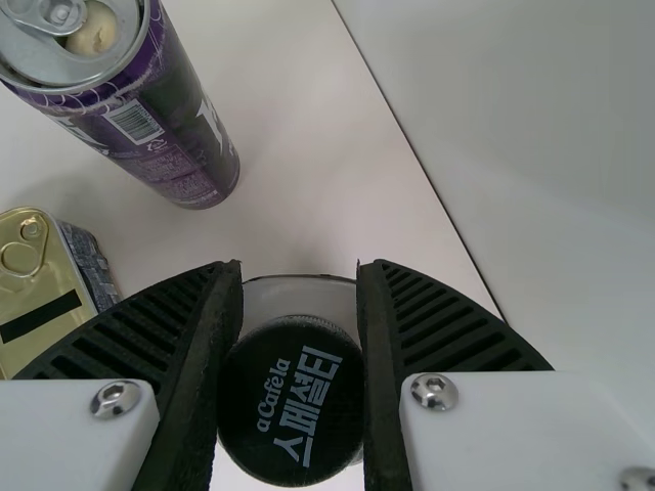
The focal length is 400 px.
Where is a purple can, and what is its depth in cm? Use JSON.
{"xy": [133, 101], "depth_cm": 13.5}
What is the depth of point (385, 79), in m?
0.279
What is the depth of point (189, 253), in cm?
26.8
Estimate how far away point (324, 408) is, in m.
0.091
